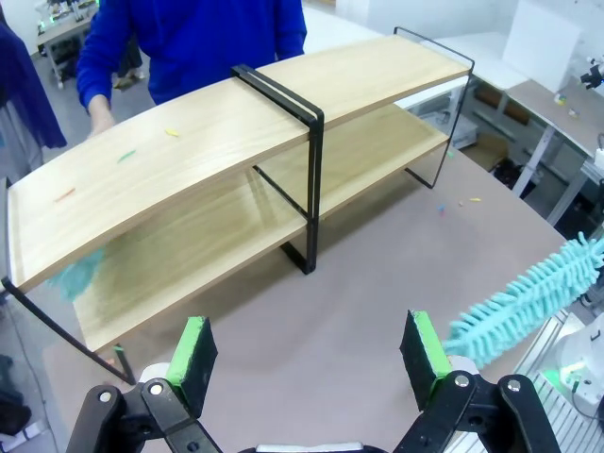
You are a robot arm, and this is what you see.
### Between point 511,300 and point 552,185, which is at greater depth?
Point 552,185 sits farther back.

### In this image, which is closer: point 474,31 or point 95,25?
Point 95,25 sits closer.

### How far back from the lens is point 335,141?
689 mm or so.

